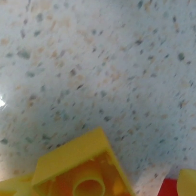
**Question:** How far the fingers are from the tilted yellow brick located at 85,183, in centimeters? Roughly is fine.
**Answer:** 2 cm.

